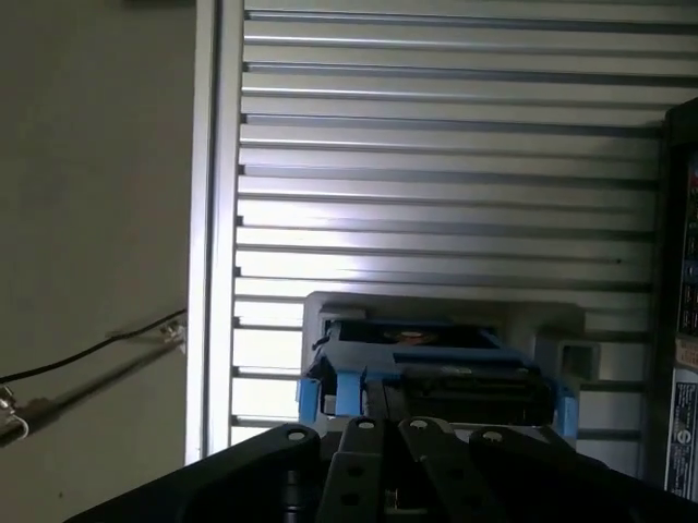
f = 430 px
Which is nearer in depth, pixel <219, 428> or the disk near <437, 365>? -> The disk near <437, 365>, by the look of it.
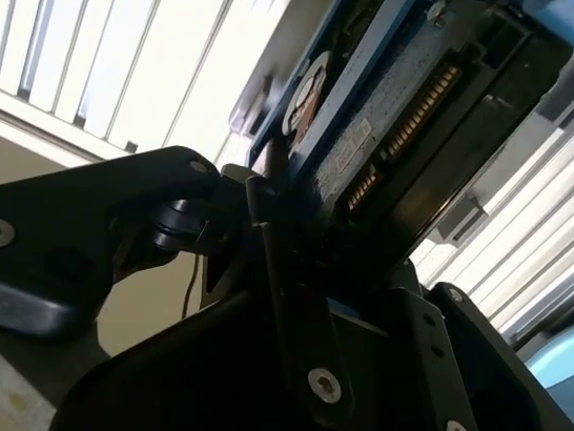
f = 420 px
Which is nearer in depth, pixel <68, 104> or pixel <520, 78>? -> Pixel <520, 78>, by the look of it.
